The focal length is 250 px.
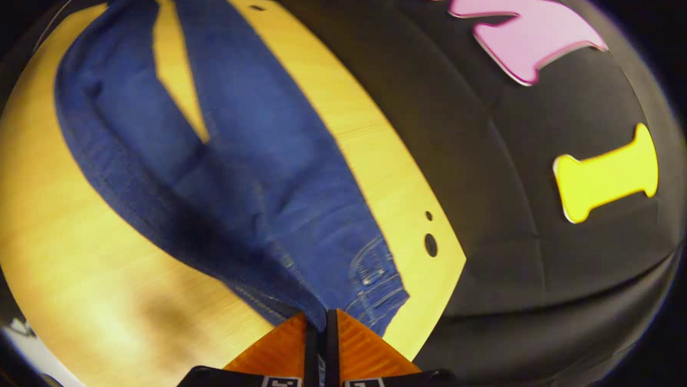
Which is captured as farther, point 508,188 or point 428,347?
point 428,347

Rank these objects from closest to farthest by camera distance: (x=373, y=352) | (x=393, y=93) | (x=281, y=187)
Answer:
(x=373, y=352)
(x=281, y=187)
(x=393, y=93)

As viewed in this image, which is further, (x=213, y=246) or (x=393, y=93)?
(x=393, y=93)

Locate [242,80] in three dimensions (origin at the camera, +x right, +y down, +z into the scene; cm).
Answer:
(-15.4, -20.8, 32.7)

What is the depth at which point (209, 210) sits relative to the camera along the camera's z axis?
0.21 m

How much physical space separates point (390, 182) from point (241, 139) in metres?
0.30

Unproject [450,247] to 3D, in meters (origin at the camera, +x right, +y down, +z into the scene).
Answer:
(0.268, 0.148, 0.552)

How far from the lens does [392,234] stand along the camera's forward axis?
0.41 m

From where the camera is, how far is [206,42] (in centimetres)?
30.8

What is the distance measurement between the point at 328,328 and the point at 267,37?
0.62 metres

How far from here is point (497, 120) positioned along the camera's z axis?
362mm

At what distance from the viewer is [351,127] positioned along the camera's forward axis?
1.535 feet

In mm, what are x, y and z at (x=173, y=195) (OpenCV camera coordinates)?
(-161, 0, 192)

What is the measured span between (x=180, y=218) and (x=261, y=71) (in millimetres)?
323

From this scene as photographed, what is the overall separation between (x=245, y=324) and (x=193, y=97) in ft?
1.05

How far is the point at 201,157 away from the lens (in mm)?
231

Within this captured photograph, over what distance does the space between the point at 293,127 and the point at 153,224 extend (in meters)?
0.25

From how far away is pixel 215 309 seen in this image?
0.18 m

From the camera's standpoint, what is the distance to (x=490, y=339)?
0.49 m

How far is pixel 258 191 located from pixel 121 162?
0.520 feet

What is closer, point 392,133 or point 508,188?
point 508,188

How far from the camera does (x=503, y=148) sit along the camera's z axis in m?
0.38

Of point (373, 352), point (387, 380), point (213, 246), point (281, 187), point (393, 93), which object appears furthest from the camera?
point (393, 93)
